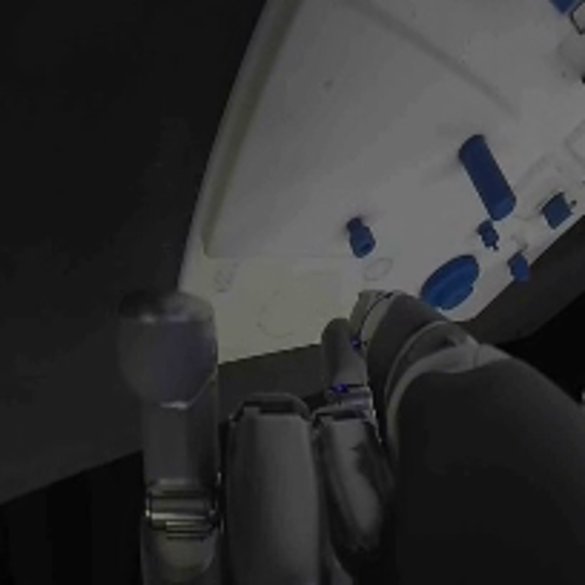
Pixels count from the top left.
The straight-line distance between pixel [230, 314] and the board at [334, 104] is 0.128 meters.
From the lens, pixel [225, 374] is about 0.318 meters away.
From the viewpoint of this photo, the board at [334, 104] is 0.148 meters away.
